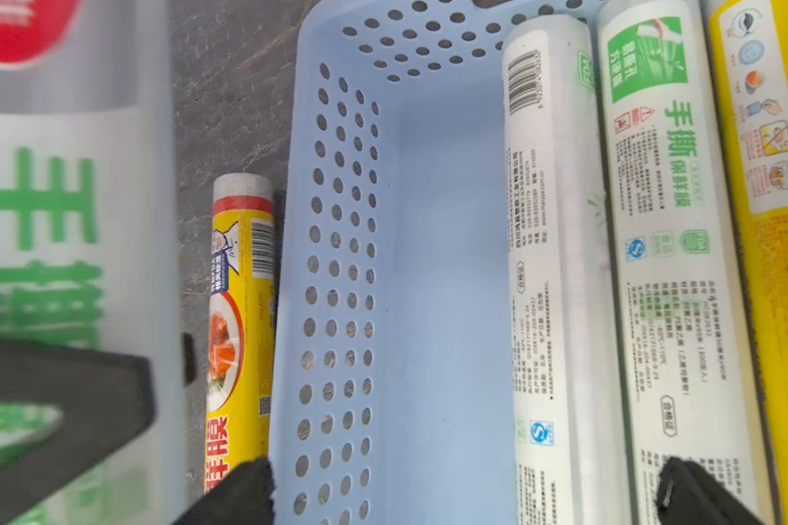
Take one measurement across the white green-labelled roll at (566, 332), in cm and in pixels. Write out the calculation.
True size ≈ 4.5 cm
Opposite edges: (512, 335), (614, 331)
Size in the image = √((614 − 512)² + (335 − 331)²) = 102 px
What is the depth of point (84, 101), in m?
0.103
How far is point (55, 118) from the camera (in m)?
0.100
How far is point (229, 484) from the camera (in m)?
0.082
